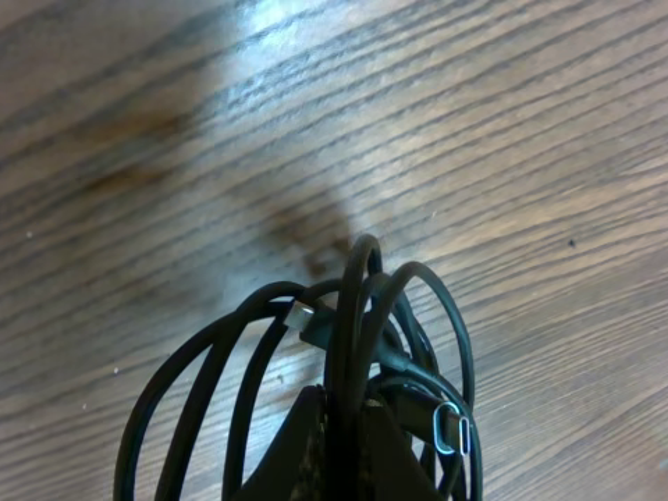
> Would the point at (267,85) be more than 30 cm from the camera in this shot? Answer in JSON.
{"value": false}
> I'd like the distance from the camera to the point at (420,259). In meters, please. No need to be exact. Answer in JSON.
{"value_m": 0.19}
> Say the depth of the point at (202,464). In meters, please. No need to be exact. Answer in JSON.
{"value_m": 0.20}
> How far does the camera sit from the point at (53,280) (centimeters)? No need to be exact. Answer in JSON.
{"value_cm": 15}
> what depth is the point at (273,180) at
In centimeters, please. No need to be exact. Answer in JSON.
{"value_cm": 16}
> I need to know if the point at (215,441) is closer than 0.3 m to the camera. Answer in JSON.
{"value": true}
